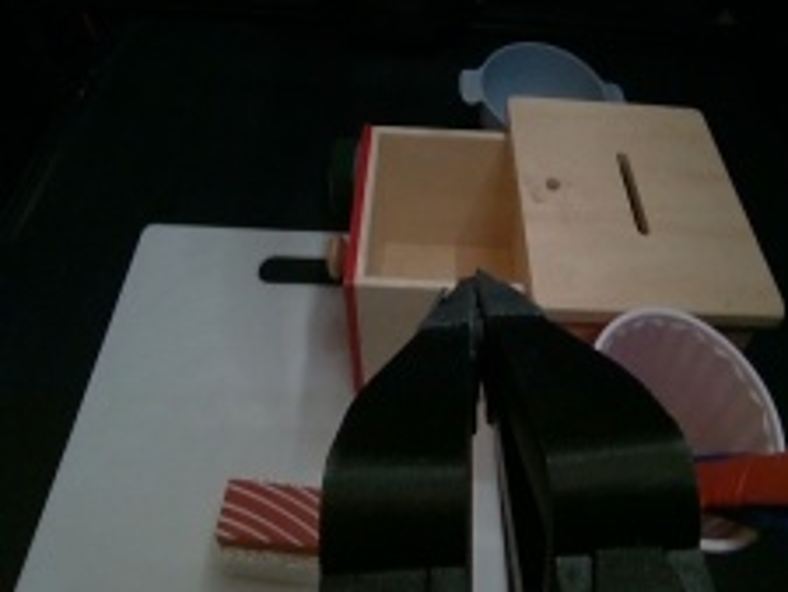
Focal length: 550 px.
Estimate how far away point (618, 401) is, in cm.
8.3
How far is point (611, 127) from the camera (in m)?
0.436
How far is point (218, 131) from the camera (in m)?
0.581
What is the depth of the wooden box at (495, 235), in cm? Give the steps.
Physical span ≈ 27.8 cm
Edges: (347, 253), (740, 207)
Span in pixels = √((740 - 347)² + (253 - 207)²) = 396 px
Distance = focal length · physical span / span in pixels = 550 · 27.8 / 396 = 38.6 cm
